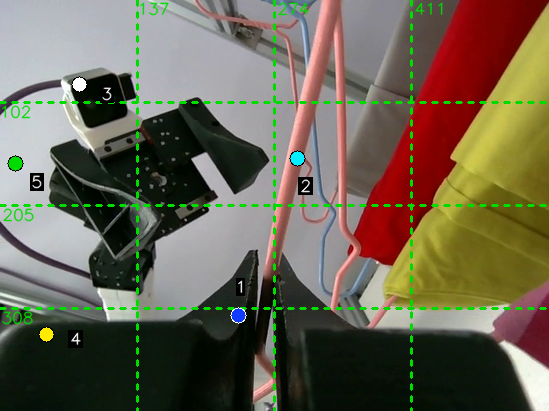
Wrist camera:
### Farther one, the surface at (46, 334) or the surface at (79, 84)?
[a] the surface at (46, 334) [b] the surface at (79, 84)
b

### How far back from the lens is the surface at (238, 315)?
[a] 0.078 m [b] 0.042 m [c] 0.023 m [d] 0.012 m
a

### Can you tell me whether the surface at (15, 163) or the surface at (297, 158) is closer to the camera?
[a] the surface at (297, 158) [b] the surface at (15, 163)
a

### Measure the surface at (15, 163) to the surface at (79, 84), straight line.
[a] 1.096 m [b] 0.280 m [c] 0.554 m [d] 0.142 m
c

